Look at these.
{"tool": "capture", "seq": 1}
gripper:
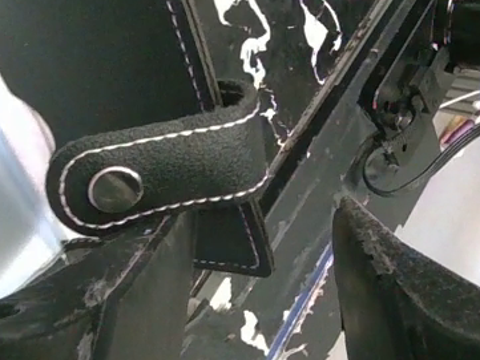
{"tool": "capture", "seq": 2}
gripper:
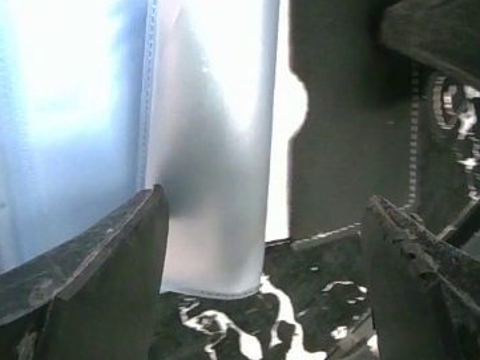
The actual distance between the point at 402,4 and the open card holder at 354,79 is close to 2.9 cm.
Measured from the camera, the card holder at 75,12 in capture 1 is 14.2 cm away.
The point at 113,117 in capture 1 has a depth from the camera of 15.7 cm.
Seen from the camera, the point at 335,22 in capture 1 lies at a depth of 27.5 cm.
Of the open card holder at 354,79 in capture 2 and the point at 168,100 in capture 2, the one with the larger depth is the open card holder at 354,79 in capture 2.
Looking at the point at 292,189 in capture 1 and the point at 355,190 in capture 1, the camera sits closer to the point at 292,189 in capture 1.
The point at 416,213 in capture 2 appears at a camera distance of 23.4 cm.
